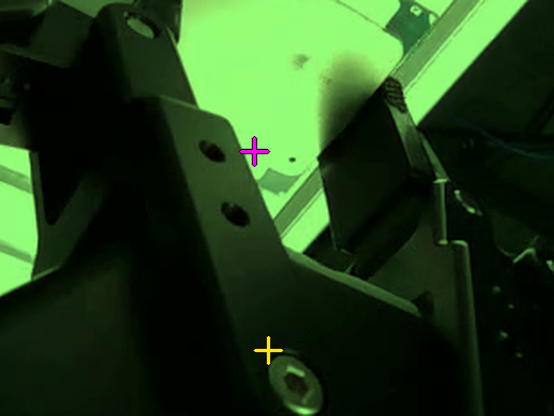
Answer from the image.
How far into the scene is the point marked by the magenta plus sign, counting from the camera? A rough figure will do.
16 centimetres

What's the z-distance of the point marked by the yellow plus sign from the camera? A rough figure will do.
7 centimetres

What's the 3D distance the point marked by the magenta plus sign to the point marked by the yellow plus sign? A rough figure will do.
9 centimetres

